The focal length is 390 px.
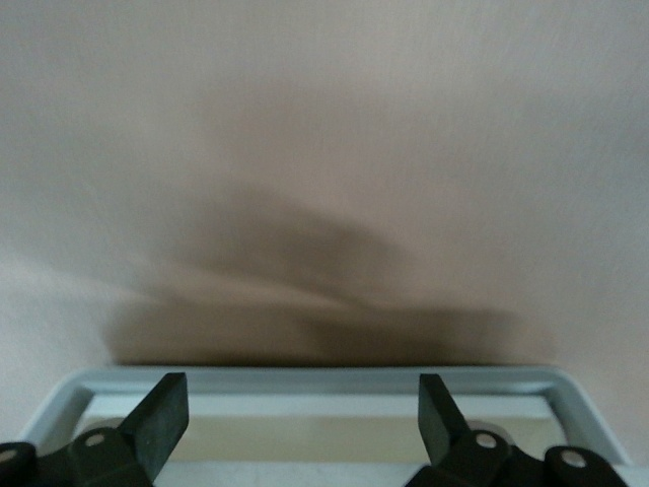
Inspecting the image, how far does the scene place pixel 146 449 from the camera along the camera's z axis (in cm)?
11.8

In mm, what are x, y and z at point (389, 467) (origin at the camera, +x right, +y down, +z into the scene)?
(29, 101, 181)

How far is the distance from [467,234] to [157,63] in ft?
0.453

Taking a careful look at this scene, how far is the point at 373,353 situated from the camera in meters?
0.213

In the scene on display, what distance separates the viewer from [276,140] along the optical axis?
15.1 cm

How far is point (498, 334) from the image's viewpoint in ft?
0.655

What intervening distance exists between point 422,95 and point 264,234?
87mm

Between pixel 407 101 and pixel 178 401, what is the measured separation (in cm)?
13.7

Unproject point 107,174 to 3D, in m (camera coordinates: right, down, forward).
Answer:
(-0.092, -0.031, 0.164)

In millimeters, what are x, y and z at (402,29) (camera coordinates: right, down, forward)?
(24, -71, 128)

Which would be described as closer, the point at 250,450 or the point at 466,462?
the point at 466,462

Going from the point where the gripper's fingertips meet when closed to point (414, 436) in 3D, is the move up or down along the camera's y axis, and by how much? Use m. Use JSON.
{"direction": "down", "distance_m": 0.039}

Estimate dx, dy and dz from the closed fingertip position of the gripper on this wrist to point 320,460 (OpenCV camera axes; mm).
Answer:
(6, 62, 64)

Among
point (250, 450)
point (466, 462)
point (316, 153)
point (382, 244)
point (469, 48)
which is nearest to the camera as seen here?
point (466, 462)

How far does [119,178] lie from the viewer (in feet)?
0.540

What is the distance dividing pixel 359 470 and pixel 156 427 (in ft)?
0.321

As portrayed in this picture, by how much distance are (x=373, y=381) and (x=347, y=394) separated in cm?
1.5

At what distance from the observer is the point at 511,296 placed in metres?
0.186

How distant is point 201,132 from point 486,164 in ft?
0.364

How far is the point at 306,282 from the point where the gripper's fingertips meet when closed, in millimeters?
52

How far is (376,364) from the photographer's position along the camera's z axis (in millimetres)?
219

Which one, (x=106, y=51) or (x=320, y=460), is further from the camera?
(x=320, y=460)

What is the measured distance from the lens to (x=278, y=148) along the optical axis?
6.02 inches

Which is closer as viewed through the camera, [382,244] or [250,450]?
[382,244]

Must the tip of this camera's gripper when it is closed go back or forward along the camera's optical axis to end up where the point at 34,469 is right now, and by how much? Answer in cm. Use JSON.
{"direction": "back", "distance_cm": 6.3}

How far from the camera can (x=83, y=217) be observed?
0.580ft

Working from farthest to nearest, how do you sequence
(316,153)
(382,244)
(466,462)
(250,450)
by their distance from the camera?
(250,450) → (382,244) → (316,153) → (466,462)
